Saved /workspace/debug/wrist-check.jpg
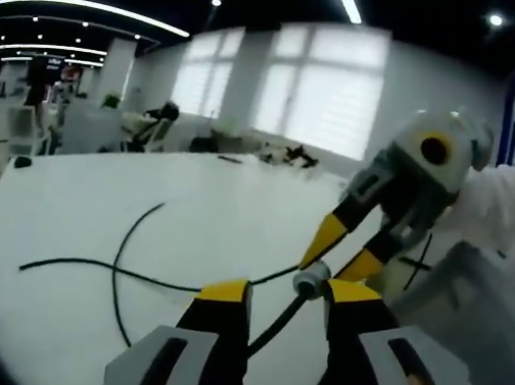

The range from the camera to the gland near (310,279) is 0.13 meters.
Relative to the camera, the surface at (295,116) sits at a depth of 2.57 meters.
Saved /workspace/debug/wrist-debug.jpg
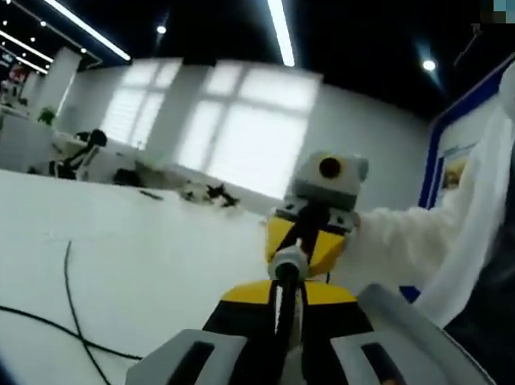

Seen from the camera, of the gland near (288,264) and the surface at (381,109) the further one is the surface at (381,109).
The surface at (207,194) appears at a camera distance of 1.83 meters.
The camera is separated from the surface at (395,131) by 2.22 meters.
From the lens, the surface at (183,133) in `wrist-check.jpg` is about 2.00 meters away.
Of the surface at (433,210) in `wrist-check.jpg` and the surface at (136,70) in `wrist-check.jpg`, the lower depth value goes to the surface at (433,210) in `wrist-check.jpg`.
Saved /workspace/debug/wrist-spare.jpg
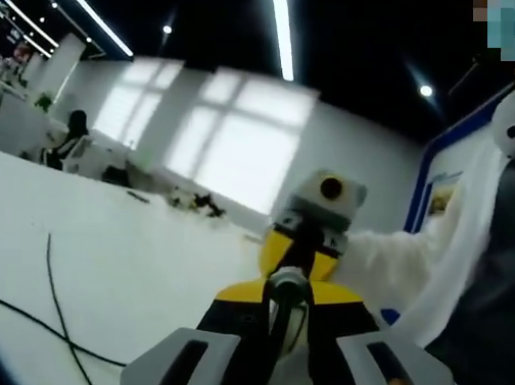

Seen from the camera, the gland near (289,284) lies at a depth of 0.11 meters.
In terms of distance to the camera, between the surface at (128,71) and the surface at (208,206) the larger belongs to the surface at (128,71).
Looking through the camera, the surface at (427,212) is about 1.74 meters away.
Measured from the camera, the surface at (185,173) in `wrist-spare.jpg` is 2.72 meters away.
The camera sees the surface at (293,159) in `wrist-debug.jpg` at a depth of 2.50 meters.
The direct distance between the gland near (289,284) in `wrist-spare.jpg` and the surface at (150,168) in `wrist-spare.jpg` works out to 3.01 meters.
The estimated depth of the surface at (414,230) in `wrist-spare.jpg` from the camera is 1.91 meters.
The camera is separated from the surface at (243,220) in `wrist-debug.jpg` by 1.64 meters.
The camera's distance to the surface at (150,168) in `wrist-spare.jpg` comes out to 2.70 meters.
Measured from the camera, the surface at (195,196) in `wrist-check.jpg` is 0.73 meters away.
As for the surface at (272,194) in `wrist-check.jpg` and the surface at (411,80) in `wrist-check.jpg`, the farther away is the surface at (411,80) in `wrist-check.jpg`.
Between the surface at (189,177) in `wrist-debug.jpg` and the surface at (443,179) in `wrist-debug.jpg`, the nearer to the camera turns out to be the surface at (443,179) in `wrist-debug.jpg`.
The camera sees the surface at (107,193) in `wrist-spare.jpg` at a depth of 1.00 meters.
